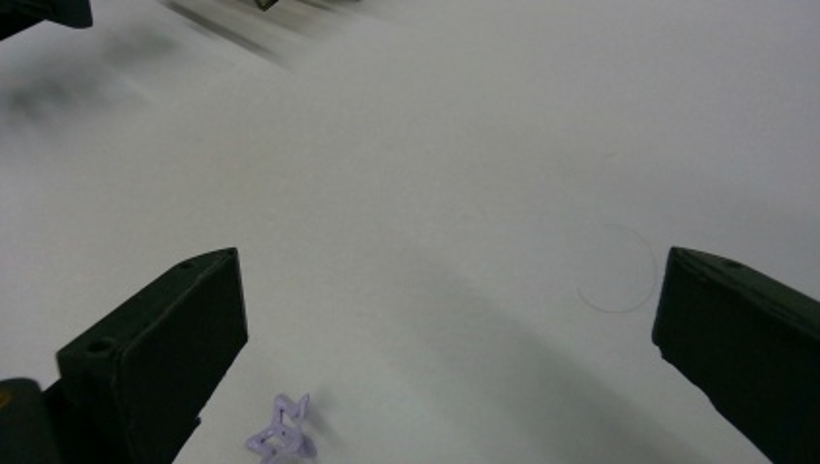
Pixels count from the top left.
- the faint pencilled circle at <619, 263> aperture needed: 25 millimeters.
